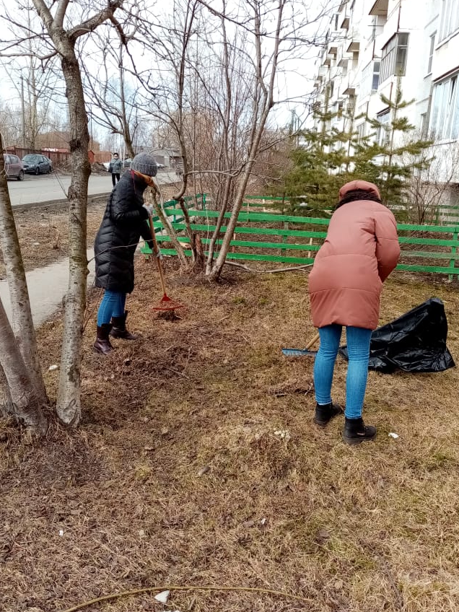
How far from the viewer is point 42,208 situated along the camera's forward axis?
14.7m

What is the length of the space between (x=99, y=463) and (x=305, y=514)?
46.9 inches

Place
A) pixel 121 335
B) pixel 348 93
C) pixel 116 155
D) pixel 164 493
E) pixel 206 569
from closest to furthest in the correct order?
pixel 206 569, pixel 164 493, pixel 121 335, pixel 116 155, pixel 348 93

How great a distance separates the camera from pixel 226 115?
284 inches

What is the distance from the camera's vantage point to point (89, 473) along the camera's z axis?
2.77 m

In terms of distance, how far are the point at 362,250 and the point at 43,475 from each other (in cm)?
221

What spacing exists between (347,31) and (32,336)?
36.6m

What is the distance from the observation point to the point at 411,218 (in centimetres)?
1150

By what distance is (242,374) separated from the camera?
430 centimetres

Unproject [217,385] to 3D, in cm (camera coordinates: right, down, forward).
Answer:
(-10, 65, 404)

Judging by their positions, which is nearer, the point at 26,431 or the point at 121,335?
the point at 26,431

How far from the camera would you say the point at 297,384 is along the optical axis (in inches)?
161

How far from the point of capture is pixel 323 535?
8.04 feet

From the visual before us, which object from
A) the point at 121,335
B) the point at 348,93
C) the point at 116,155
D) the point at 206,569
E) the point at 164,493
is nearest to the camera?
the point at 206,569

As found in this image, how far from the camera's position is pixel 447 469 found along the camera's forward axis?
3033mm

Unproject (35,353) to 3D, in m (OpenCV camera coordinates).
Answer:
(-1.18, 0.29, 2.98)

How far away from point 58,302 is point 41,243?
4347mm

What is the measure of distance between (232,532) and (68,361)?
135cm

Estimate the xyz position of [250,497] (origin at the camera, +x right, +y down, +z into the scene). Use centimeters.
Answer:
(11, 103, 267)

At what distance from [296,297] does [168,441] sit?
4258mm

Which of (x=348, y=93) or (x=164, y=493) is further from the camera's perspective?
(x=348, y=93)

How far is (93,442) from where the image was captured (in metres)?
2.99

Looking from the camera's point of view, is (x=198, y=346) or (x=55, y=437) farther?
(x=198, y=346)
